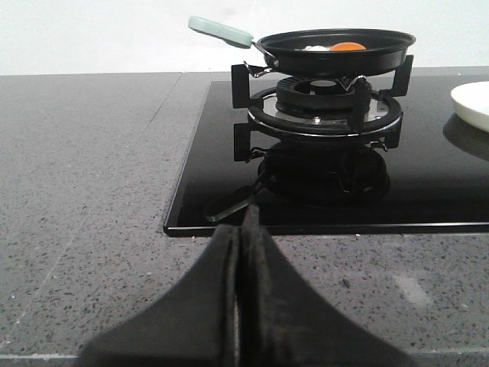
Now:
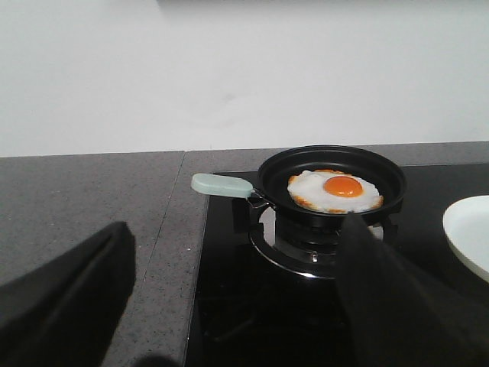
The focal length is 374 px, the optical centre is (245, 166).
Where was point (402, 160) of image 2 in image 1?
hidden
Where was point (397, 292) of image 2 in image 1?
on the gripper
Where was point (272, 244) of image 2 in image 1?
[272, 115]
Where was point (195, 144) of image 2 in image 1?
[193, 64]
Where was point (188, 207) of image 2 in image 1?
[185, 102]
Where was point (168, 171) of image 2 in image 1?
[165, 83]
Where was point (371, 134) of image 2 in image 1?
hidden
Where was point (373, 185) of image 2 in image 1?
hidden
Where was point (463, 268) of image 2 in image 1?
[474, 132]
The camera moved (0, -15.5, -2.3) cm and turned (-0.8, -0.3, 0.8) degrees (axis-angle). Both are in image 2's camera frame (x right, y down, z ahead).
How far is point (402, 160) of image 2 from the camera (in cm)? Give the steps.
Same point in image 1: hidden, so can't triangulate
Estimated depth: about 66.5 cm
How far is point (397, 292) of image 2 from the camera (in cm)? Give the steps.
Same point in image 1: it moves with the camera, so can't triangulate
Estimated depth: about 8.6 cm
